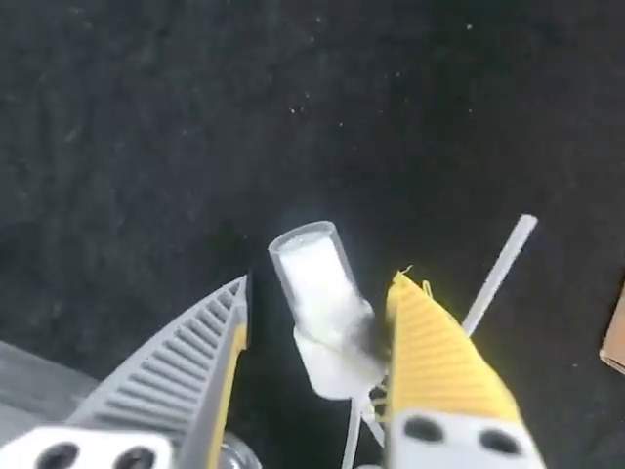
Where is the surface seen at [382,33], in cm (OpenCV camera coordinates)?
(2.3, -5.6, 12.6)

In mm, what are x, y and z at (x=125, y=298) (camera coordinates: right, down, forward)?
(-49, 19, 124)

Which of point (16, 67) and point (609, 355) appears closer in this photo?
point (16, 67)

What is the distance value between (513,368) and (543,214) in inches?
2.22

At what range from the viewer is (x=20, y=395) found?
0.12m

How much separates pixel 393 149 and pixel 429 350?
0.06 metres

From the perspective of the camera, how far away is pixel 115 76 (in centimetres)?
11.3

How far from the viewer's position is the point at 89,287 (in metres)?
0.12

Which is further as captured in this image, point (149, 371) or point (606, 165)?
point (606, 165)

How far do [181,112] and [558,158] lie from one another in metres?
0.12

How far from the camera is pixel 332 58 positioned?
0.12 meters

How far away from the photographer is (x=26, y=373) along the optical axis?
0.12 m

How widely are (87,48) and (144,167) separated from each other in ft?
0.10

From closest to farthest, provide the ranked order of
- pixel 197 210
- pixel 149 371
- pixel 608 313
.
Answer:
pixel 149 371, pixel 197 210, pixel 608 313

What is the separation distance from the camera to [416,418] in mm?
82

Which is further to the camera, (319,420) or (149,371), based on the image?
(319,420)

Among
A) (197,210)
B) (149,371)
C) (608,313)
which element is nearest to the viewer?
(149,371)

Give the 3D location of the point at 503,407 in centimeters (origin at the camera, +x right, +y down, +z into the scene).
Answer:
(3.9, 3.4, 8.6)

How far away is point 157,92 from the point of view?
4.57 inches

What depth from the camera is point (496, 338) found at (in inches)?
6.17

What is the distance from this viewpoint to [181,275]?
0.13 metres

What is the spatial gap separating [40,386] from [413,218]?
0.386 feet
